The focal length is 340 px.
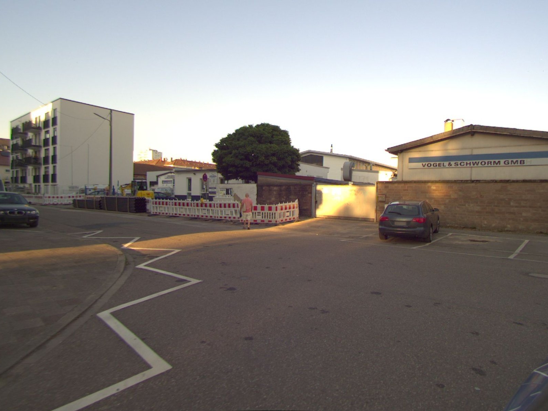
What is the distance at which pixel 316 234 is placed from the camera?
1429cm

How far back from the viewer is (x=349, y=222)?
18.2m

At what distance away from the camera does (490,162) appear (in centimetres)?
1599

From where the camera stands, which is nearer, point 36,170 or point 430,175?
point 430,175

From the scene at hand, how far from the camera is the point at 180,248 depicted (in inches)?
366

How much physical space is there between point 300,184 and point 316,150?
86.3 feet

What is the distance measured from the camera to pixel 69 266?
21.8ft

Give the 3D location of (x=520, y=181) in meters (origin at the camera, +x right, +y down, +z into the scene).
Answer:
(10.82, -1.00, 15.02)

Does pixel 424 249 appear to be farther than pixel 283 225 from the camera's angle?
No

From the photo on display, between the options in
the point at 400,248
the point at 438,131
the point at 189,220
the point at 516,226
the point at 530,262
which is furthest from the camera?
the point at 189,220

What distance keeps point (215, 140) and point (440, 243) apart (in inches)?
769

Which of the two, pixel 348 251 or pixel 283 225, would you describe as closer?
pixel 348 251

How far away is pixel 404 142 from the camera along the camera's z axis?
18.0 m

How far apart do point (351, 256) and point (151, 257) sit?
4858 millimetres

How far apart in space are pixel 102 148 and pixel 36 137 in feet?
41.7

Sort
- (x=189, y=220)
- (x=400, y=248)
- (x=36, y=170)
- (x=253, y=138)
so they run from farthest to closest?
(x=36, y=170), (x=253, y=138), (x=189, y=220), (x=400, y=248)

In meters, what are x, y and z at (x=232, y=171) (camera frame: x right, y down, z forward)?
(-3.54, -2.71, 28.47)

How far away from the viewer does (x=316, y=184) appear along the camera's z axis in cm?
2156

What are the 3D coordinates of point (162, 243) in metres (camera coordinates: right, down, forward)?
(-3.43, 1.11, 10.44)

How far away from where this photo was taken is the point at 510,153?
1547 centimetres

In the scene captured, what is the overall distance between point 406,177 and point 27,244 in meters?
16.7

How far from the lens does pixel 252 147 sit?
991 inches

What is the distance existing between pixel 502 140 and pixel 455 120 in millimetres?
6262
